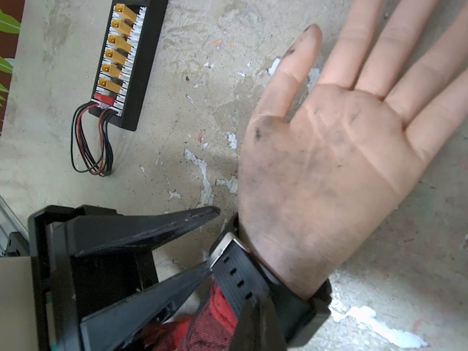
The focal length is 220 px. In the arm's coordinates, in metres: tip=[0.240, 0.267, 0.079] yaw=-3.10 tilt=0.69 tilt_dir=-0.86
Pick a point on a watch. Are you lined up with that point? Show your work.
Watch: at (295, 307)
Where the gripper would land, going straight down: (300, 268)
Offset right in the picture ≈ 0.013 m, after correcting for the viewing angle (in raw pixels, the point is left of the landing spot)
Offset up in the picture ≈ -0.002 m
Picture right, in the arm's axes = (cos(yaw), sin(yaw)) = (cos(-3.10), sin(-3.10)) = (-0.999, -0.042)
Picture up, in the arm's axes = (-sin(yaw), cos(yaw)) = (0.042, -0.999)
Move = offset right × picture right + offset up × picture up = 0.013 × (-0.999, -0.042) + (-0.002) × (0.042, -0.999) = (-0.013, 0.001) m
Target = tip + move = (0.240, 0.267) + (-0.013, 0.001) = (0.227, 0.268) m
Distance to move = √((-0.013)² + 0.001²) = 0.013 m
Lined up (within 0.02 m)? 0.013 < 0.02, so yes
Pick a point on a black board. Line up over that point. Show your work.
Black board: at (124, 59)
Where the gripper would land, going straight down: (300, 268)
Offset right in the picture ≈ -0.182 m
Offset up in the picture ≈ 0.184 m
Picture right, in the arm's axes = (cos(yaw), sin(yaw)) = (cos(-3.10), sin(-3.10)) = (-0.999, -0.042)
Picture up, in the arm's axes = (-sin(yaw), cos(yaw)) = (0.042, -0.999)
Move = offset right × picture right + offset up × picture up = -0.182 × (-0.999, -0.042) + 0.184 × (0.042, -0.999) = (0.190, -0.176) m
Target = tip + move = (0.240, 0.267) + (0.190, -0.176) = (0.430, 0.091) m
Distance to move = √(0.190² + (-0.176)²) = 0.259 m
Lined up before moving (within 0.02 m)? 0.259 ≥ 0.02, so no
